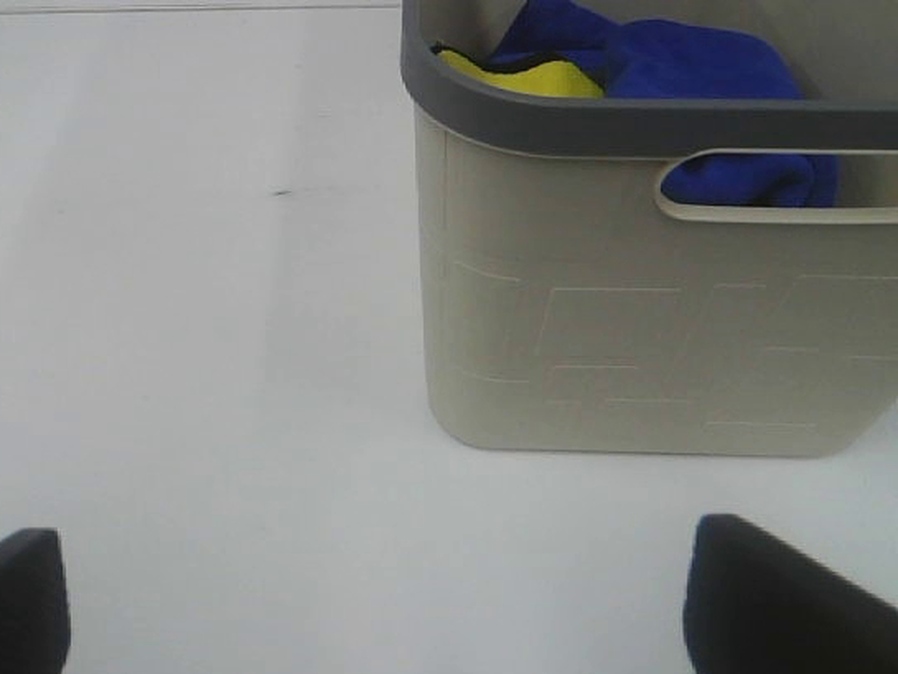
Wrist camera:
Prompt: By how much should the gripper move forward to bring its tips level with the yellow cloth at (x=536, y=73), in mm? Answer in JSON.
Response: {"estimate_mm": 402}

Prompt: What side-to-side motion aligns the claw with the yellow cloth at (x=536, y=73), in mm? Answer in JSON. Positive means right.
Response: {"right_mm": 103}

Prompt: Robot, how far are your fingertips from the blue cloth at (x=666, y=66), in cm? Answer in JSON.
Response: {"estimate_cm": 41.6}

